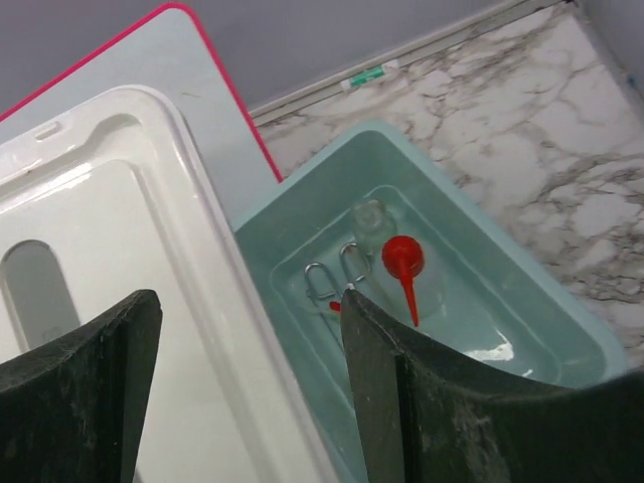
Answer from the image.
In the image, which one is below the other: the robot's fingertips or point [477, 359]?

point [477, 359]

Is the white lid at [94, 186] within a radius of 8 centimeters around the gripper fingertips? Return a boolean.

false

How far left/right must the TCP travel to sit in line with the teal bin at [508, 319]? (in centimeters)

24.4 centimeters to the right

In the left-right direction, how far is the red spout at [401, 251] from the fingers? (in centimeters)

11.7 centimeters to the right

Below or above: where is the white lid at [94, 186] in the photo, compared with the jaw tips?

above

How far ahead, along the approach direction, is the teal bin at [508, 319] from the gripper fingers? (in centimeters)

roughly 13.3 centimeters

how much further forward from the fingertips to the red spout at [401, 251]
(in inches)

roughly 5.6 inches

